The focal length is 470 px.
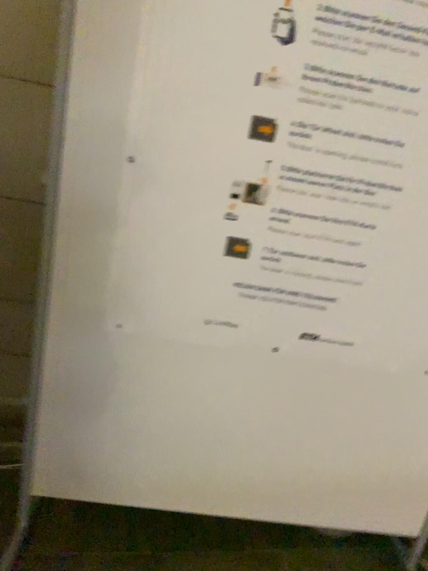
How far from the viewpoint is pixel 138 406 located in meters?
1.29

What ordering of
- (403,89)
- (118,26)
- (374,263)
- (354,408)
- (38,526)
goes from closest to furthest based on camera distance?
(118,26) < (403,89) < (374,263) < (354,408) < (38,526)

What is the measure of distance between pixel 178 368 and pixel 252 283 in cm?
31

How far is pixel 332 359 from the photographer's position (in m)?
1.27

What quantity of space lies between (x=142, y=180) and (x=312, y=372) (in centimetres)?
68

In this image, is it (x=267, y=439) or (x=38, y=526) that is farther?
(x=38, y=526)

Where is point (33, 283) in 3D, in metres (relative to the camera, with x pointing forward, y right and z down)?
(1.73, -0.66, 0.01)

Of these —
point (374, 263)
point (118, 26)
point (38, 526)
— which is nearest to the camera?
point (118, 26)

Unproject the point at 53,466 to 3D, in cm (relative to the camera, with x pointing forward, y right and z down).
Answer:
(134, -45, 53)

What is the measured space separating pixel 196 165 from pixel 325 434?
836 mm

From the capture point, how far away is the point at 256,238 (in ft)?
3.82

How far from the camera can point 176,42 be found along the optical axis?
3.39 ft

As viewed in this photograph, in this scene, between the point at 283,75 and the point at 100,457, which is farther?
the point at 100,457

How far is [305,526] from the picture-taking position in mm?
1588

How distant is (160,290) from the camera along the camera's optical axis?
3.91 ft

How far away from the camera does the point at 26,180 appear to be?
166 cm

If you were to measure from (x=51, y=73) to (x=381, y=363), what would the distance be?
137 cm

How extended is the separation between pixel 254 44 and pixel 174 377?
0.84m

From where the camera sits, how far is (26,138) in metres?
1.61

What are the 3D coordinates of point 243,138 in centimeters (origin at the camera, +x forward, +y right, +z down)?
(110, 7, -33)

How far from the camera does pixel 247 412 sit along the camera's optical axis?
1315 millimetres

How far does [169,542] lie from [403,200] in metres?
1.23

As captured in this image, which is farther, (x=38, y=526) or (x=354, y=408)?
(x=38, y=526)
